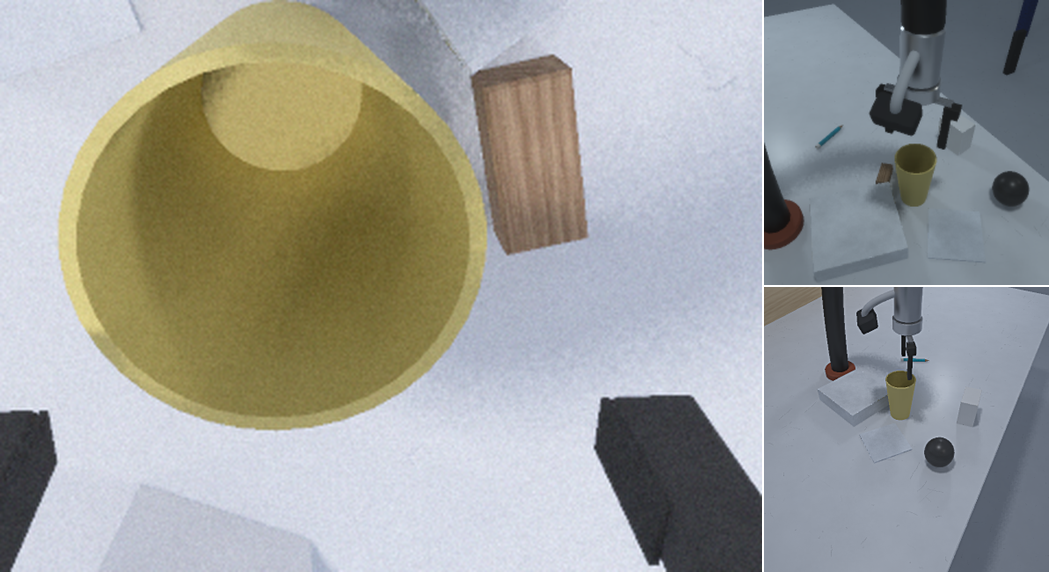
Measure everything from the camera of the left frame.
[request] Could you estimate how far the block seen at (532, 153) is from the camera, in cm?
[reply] The block seen at (532, 153) sits about 23.9 centimetres away.
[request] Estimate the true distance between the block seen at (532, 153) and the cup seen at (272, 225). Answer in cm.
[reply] roughly 7.4 centimetres
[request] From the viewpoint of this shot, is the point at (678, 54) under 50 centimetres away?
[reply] Yes.
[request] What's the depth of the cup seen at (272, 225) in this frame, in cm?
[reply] Approximately 22.3 centimetres.
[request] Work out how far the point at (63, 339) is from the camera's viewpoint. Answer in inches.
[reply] Somewhere near 10.8 inches.
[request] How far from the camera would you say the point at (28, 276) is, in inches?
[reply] Roughly 10.3 inches.
